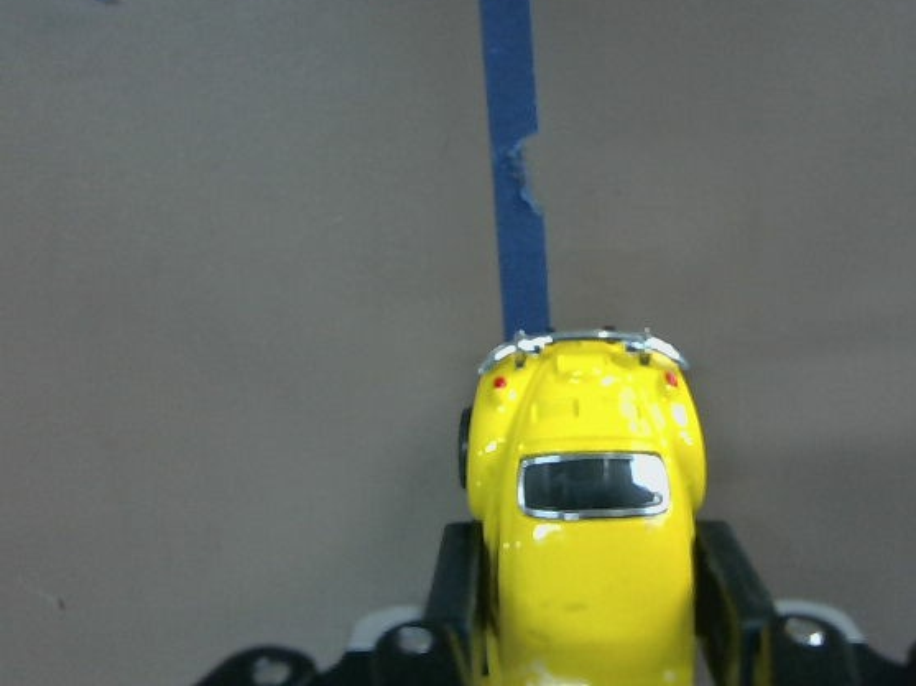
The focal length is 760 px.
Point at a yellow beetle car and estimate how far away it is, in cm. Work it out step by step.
Pixel: (582, 448)
Edge pixels: (471, 507), (698, 507)
Size in pixels = 698 - 471 = 227 px
True size ≈ 4.2 cm
Depth = focal length × true size / size in pixels = 760 × 4.2 / 227 = 14.1 cm
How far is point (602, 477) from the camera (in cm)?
13.1
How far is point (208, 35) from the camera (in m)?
0.153
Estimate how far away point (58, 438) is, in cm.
16.6
